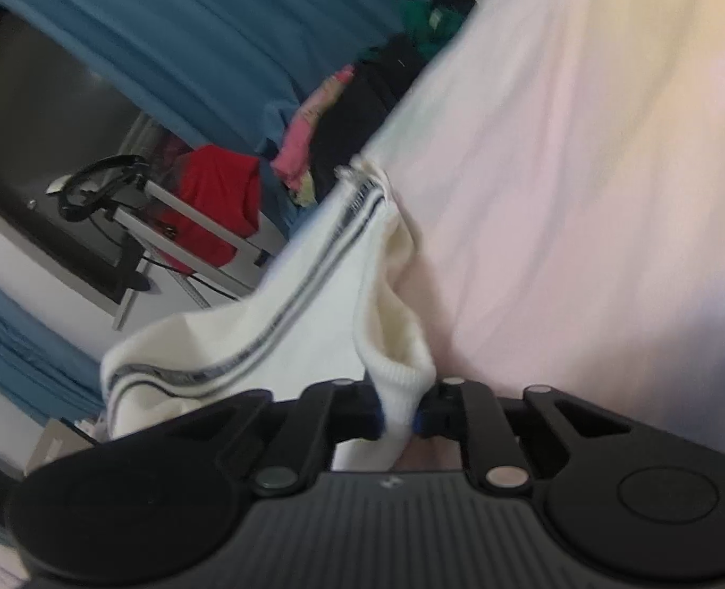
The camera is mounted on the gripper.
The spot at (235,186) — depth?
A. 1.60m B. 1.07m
B. 1.07m

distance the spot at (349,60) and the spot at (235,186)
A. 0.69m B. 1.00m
A. 0.69m

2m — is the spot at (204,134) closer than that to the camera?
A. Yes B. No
A. Yes

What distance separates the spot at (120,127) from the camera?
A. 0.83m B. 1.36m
B. 1.36m

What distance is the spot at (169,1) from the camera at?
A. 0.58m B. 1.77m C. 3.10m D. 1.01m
D. 1.01m

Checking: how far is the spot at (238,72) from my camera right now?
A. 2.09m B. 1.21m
B. 1.21m

